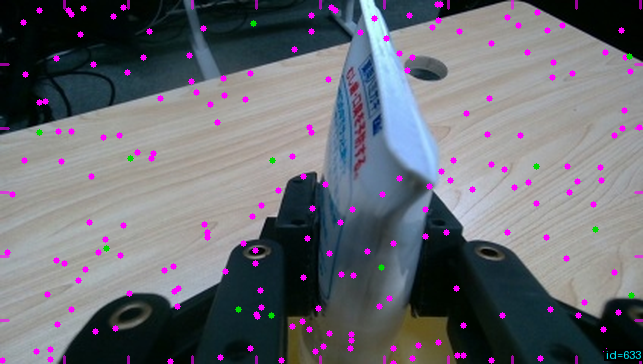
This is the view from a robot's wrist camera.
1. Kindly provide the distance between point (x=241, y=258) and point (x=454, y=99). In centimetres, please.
about 33.3 cm
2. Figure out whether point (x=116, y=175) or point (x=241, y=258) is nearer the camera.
point (x=241, y=258)
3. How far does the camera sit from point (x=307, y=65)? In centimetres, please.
about 37.2 cm
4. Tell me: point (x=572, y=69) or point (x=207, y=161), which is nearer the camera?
point (x=207, y=161)
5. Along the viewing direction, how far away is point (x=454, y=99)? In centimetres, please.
about 34.5 cm
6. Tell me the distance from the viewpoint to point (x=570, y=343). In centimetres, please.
about 4.8 cm
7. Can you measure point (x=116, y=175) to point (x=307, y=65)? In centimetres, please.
about 22.3 cm
